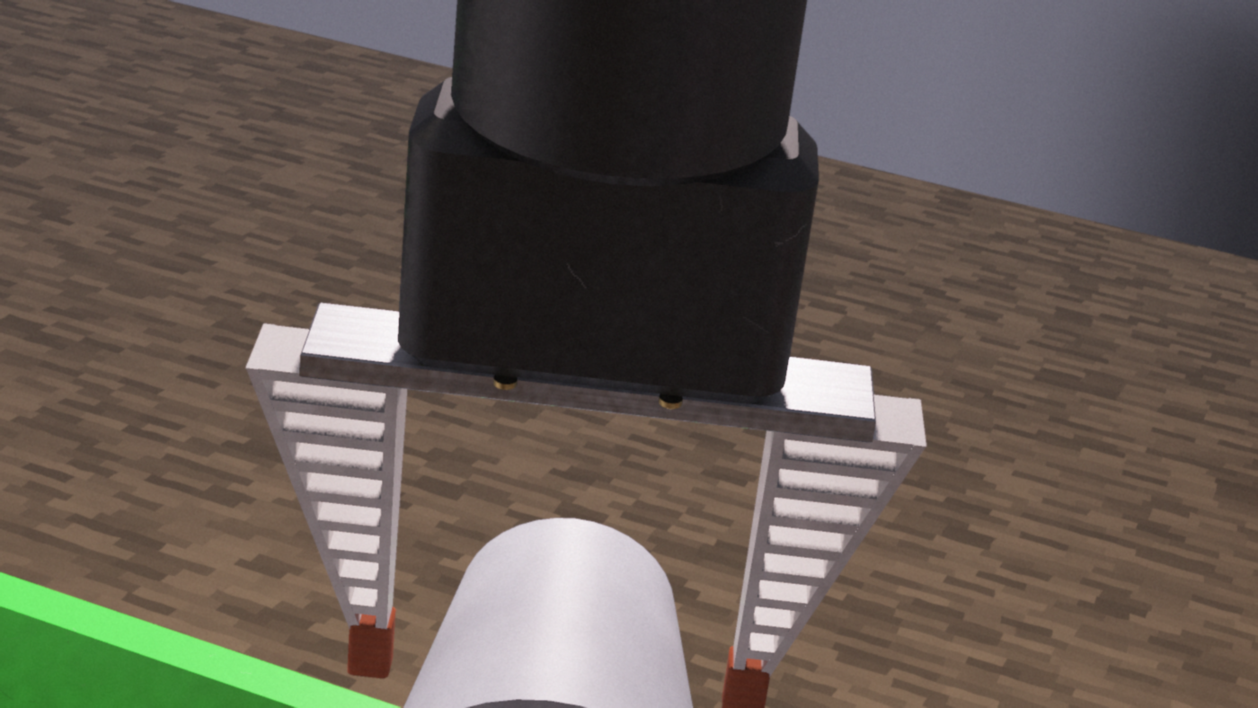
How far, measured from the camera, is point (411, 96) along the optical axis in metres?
4.946

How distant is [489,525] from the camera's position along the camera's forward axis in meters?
3.157

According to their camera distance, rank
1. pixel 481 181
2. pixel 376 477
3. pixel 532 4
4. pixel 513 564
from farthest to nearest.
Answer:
pixel 513 564
pixel 376 477
pixel 481 181
pixel 532 4

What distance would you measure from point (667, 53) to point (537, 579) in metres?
0.156

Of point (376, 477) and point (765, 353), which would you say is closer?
point (765, 353)

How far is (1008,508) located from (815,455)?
9.911 feet

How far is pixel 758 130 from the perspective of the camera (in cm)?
39.8

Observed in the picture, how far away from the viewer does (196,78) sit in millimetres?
4876

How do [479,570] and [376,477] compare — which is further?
[479,570]

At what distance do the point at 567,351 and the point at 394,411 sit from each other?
42mm

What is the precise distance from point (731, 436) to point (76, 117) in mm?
1800

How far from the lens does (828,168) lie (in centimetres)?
483.9

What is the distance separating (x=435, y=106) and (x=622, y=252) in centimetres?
4.6

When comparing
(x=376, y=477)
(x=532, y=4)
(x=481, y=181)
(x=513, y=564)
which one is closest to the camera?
(x=532, y=4)

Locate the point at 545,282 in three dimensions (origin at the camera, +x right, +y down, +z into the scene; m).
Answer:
(-0.016, -0.014, 0.421)

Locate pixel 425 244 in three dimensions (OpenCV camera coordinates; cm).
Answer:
(-4.0, -2.1, 41.9)

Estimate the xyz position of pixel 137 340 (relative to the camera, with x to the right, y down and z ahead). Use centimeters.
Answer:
(-82.2, -2.3, 358.6)

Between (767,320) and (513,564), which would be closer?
(767,320)

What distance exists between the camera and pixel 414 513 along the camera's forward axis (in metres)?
3.162

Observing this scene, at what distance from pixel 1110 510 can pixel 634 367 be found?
3.124m

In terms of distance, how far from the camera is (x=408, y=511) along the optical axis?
3165 millimetres

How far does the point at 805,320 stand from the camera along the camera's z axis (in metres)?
4.015

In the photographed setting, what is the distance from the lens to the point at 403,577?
9.818 ft
